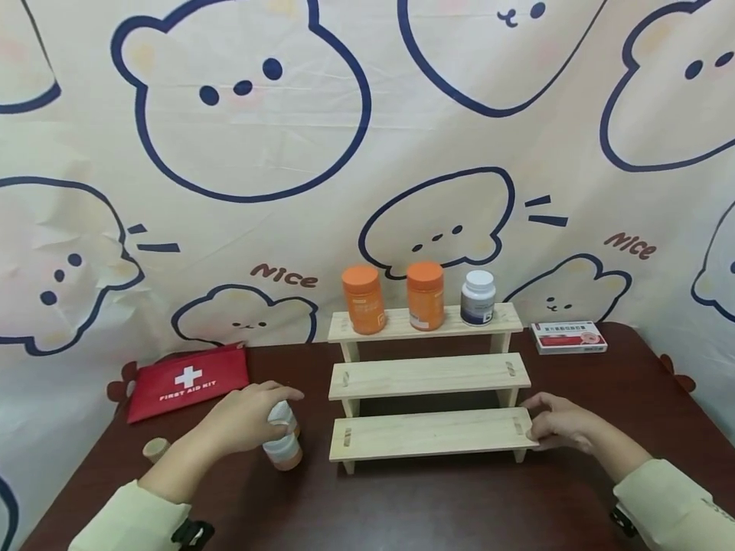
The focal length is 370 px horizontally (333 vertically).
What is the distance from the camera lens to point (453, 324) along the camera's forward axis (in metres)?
0.54

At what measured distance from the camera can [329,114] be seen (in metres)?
0.46

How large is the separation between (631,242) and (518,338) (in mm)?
298

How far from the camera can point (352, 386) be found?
0.54 meters

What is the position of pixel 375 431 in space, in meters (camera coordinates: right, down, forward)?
(0.012, 0.254, 0.537)

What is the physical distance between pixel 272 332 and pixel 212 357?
0.11m

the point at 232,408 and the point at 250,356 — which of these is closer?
the point at 232,408

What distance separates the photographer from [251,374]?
2.424 feet

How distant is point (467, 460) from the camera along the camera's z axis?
0.53 meters

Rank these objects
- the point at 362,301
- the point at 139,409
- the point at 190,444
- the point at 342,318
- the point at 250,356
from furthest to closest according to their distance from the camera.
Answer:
the point at 250,356 → the point at 139,409 → the point at 342,318 → the point at 362,301 → the point at 190,444

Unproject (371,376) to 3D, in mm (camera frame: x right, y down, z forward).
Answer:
(7, 169, 555)

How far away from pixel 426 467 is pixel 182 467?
1.090ft

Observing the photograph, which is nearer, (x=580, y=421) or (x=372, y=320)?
(x=580, y=421)

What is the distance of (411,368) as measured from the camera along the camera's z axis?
21.86 inches

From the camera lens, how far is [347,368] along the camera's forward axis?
1.874ft

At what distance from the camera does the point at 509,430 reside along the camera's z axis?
1.653 ft

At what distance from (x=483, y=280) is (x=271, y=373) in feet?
1.54

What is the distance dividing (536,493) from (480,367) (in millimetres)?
212

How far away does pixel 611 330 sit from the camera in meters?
0.71

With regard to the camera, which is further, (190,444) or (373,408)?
(373,408)

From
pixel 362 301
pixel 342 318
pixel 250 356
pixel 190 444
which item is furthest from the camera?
pixel 250 356

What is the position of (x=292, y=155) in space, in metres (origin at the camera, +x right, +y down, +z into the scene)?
(-0.094, -0.173, 0.492)

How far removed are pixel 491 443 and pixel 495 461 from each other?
0.206 feet
